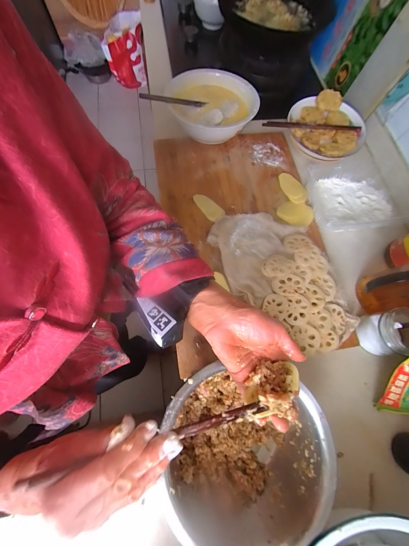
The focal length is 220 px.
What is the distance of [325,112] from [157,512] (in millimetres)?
978

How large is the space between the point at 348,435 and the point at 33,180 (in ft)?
1.906

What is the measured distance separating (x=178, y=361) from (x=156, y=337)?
0.190 metres

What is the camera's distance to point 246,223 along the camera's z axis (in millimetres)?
508

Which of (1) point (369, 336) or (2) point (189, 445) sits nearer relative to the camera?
(2) point (189, 445)

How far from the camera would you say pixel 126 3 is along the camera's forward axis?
5.138 ft

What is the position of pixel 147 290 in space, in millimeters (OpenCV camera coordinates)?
(-63, 20, 248)

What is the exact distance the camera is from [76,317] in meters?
0.210

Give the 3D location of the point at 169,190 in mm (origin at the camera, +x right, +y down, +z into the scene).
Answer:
(-85, -198, 533)

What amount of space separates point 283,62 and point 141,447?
2.934ft

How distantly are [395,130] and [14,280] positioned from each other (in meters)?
0.883

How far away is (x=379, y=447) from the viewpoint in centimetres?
40.1

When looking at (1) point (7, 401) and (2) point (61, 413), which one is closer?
(1) point (7, 401)

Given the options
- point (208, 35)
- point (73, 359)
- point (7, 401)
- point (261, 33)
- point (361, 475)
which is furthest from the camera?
point (208, 35)

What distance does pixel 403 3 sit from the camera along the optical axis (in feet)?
1.778

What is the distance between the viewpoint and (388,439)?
405 millimetres

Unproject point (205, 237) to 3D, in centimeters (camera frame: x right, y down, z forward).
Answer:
(0.2, -8.0, 49.1)

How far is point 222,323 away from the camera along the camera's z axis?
239mm

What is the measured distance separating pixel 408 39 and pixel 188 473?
100.0 cm

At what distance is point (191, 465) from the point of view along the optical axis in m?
0.334

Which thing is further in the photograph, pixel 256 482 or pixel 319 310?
pixel 319 310

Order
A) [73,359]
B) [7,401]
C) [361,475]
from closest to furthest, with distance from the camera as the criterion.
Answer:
[7,401]
[73,359]
[361,475]

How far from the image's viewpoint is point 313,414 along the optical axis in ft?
1.032
